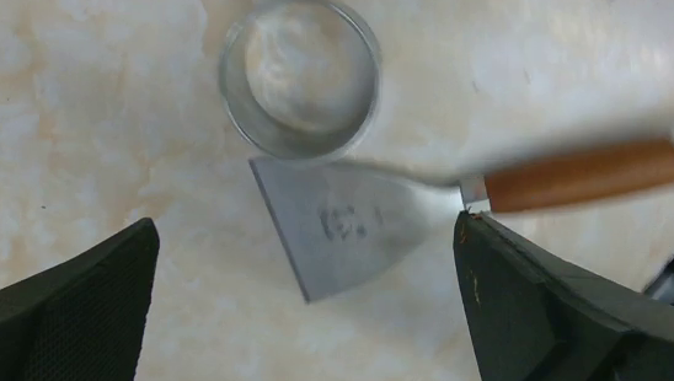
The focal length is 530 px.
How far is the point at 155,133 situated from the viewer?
27.8 cm

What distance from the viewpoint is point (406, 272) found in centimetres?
29.1

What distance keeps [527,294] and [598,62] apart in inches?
6.50

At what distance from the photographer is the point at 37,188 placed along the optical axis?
0.31 meters

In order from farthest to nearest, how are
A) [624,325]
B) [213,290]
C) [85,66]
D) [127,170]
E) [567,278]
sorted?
1. [213,290]
2. [127,170]
3. [85,66]
4. [567,278]
5. [624,325]

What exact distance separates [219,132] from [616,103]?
0.19 metres

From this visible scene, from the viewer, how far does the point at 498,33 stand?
0.23m

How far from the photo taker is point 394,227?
280mm

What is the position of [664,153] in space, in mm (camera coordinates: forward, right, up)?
(222, 134, 16)

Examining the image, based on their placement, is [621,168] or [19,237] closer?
[621,168]

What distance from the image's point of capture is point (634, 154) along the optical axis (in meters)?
0.23

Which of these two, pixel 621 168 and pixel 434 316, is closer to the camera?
pixel 621 168

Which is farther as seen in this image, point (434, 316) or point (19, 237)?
point (19, 237)

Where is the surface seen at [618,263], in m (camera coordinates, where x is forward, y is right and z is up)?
(0.270, 0.139, -0.036)

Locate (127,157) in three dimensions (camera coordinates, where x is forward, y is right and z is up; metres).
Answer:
(0.287, -0.116, 0.018)

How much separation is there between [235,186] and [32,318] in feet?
0.68

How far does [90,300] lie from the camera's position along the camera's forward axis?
0.10m

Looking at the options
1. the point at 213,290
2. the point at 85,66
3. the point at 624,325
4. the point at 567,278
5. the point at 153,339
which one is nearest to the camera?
the point at 624,325

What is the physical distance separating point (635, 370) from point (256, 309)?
0.865 feet

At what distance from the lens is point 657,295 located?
274 millimetres

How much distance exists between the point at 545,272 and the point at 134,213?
9.78 inches

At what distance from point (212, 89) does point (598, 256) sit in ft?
0.69

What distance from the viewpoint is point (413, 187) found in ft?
0.88
